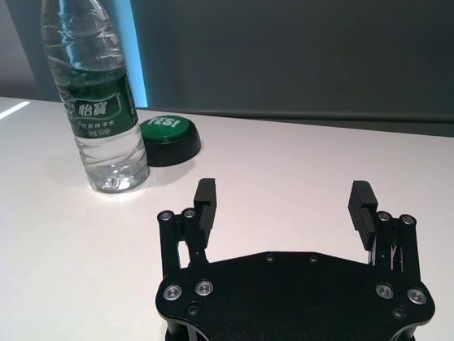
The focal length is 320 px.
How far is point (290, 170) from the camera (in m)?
0.38
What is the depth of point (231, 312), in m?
0.10
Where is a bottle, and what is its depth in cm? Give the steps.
Pixel: (82, 47)
Edges: (54, 79), (123, 56)
Size in pixels = √((123 − 54)² + (79 − 56)²) = 73 px
Physical size ≈ 6.3 cm
Distance from the camera = focal length × physical size ÷ size in pixels = 320 × 6.3 ÷ 73 = 27.6 cm
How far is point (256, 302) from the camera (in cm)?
9.8
